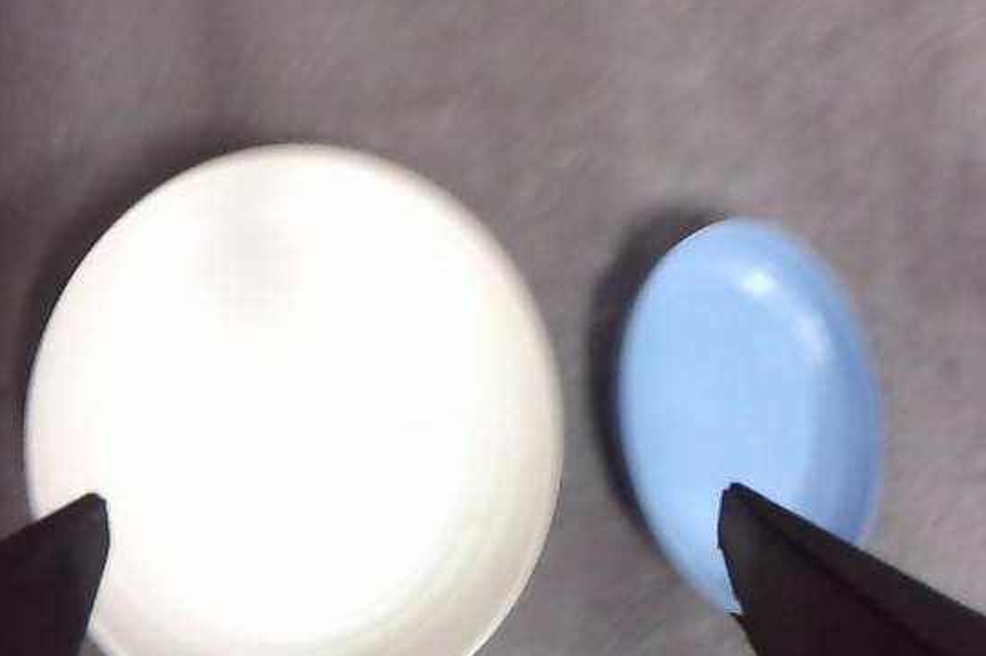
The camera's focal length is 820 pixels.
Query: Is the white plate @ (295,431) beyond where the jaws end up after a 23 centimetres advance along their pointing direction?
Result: No.
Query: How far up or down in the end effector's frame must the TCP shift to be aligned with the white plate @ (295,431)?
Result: Down 8.1 centimetres.
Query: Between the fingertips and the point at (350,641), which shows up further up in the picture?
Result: The fingertips.
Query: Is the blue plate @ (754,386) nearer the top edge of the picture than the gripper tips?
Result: Yes.
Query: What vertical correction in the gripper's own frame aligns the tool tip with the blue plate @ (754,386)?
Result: Down 12.3 centimetres.
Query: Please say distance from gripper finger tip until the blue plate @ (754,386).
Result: 37.1 centimetres.
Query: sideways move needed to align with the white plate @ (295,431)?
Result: Left 4.7 centimetres.
